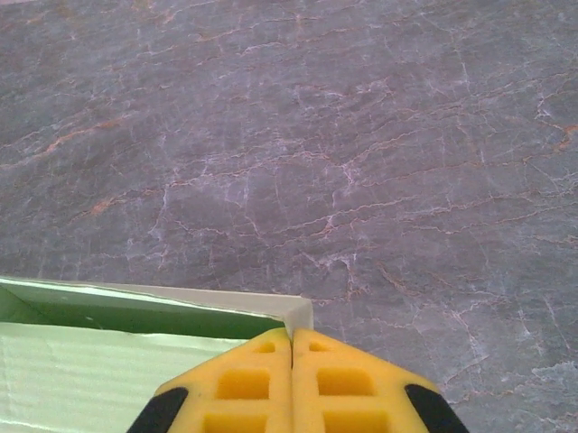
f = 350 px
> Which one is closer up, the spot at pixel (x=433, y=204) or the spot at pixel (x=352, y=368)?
The spot at pixel (x=352, y=368).
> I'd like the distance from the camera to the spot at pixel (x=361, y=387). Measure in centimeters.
7.2 centimeters.
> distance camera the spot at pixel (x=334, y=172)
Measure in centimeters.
26.2 centimeters.
